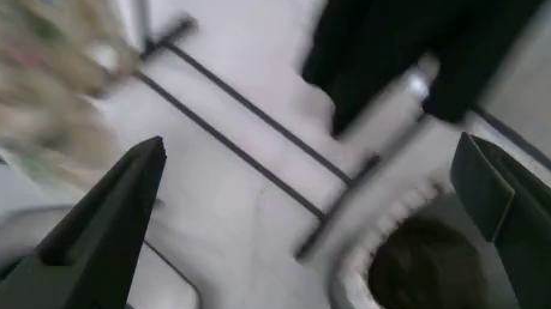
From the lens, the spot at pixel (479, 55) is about 37 centimetres away.
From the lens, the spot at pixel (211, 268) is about 94 centimetres away.
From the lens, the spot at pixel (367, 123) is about 123 centimetres away.
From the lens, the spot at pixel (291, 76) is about 125 centimetres away.
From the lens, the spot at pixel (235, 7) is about 133 centimetres away.
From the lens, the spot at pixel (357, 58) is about 65 centimetres away.
